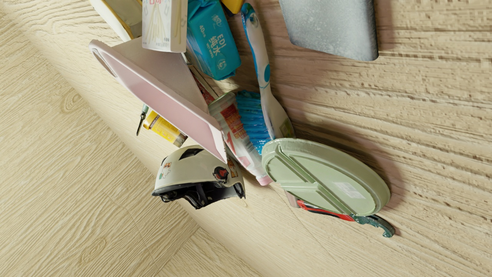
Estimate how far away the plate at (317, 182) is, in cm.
61.1
